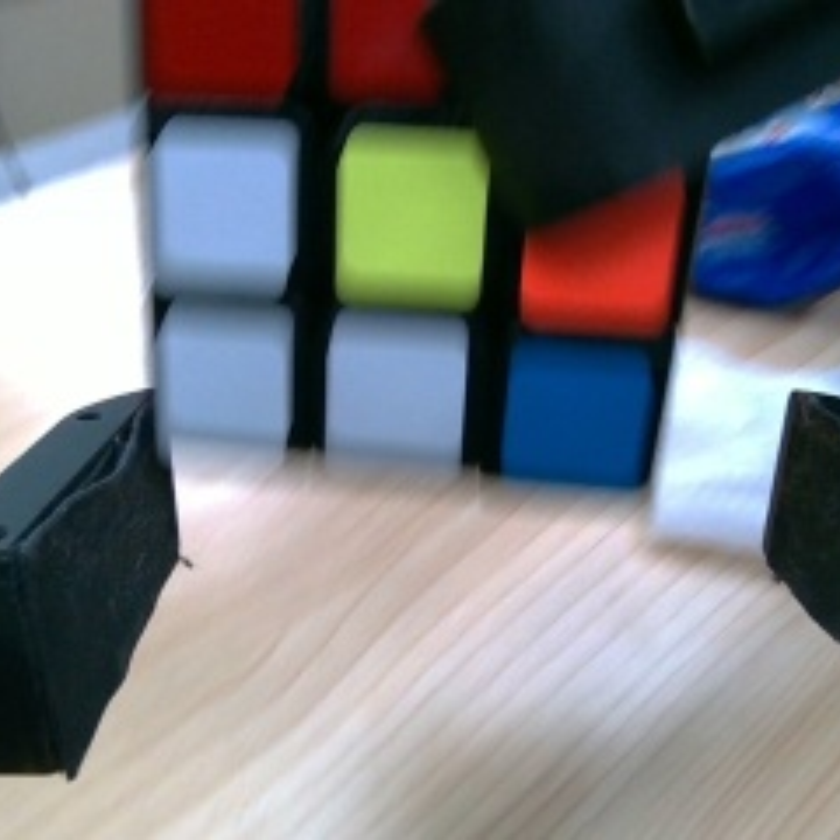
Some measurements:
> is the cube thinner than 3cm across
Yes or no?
yes
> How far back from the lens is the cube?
8.7cm
